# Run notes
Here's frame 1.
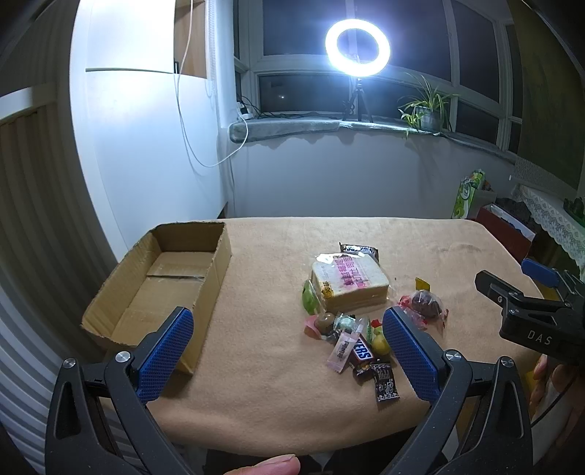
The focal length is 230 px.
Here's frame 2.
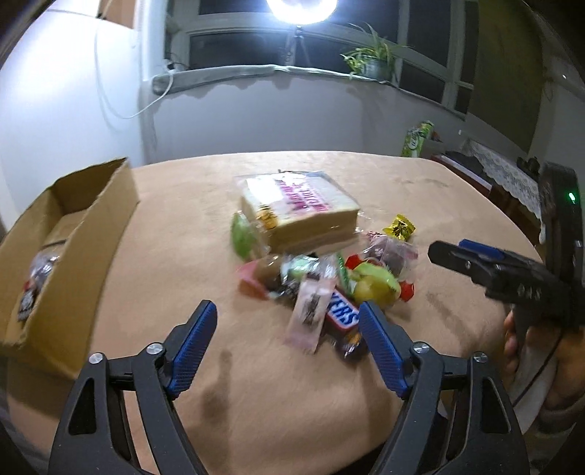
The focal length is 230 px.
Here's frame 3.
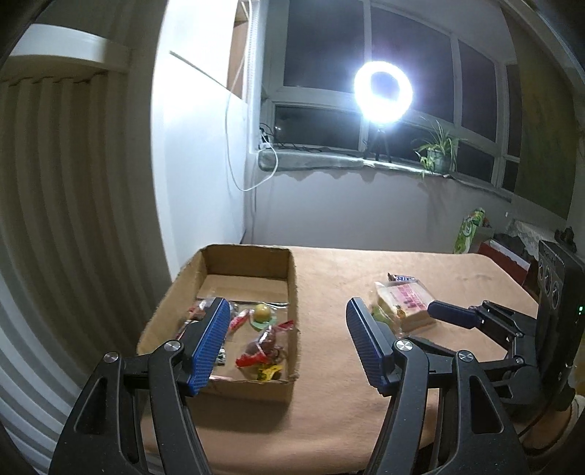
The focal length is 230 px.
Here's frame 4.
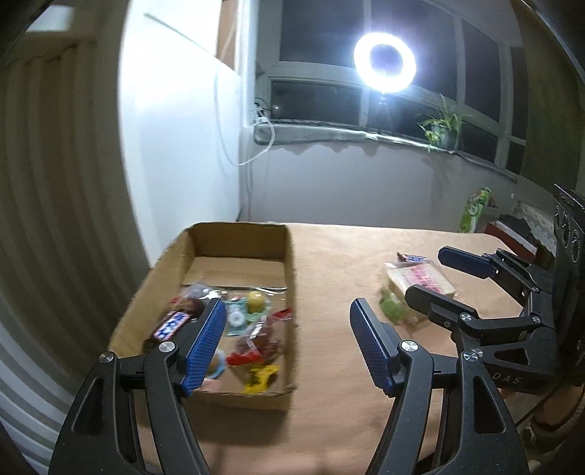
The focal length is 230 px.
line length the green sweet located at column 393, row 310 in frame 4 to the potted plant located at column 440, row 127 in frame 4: 865 mm
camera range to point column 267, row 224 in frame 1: 493 mm
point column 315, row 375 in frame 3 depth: 233 mm
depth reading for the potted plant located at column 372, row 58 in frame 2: 601 mm
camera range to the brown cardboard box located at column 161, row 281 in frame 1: 344 mm
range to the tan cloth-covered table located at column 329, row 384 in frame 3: 223 mm
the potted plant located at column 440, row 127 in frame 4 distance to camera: 683 mm
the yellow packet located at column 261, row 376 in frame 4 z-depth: 177 mm
